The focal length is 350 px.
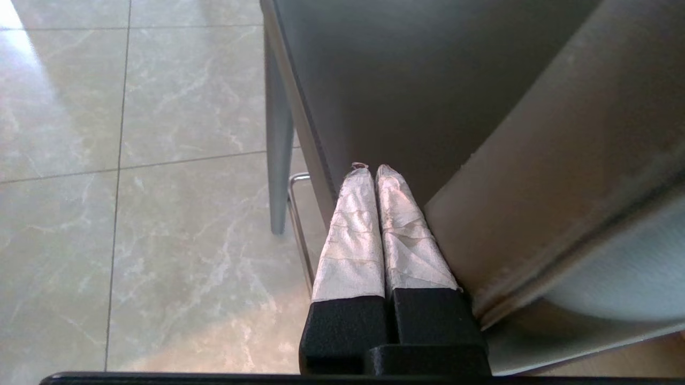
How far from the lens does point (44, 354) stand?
601 mm

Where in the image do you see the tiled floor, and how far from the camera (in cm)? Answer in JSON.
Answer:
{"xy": [134, 161], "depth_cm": 86.0}

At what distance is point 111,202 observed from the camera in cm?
78.5

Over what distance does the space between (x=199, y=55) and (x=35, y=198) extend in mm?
640

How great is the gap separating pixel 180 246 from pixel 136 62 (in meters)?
0.66

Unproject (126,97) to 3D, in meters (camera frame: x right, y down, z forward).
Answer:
(-0.610, -0.285, 0.971)

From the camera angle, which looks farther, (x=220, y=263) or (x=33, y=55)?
(x=33, y=55)

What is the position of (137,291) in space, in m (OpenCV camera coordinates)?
(-0.411, 0.187, 0.692)

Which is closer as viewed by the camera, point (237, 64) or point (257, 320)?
point (257, 320)

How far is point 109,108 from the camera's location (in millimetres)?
936

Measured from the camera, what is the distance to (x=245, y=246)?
795 mm

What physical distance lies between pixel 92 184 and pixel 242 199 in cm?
33.9

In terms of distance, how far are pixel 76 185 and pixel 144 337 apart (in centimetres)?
40.2

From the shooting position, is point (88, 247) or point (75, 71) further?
point (75, 71)

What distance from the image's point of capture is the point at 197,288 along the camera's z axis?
28.35 inches

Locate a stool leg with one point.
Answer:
[279,161]

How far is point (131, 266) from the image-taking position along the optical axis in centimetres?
71.6

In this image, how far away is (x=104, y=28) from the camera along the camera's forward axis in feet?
3.65

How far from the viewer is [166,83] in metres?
1.03
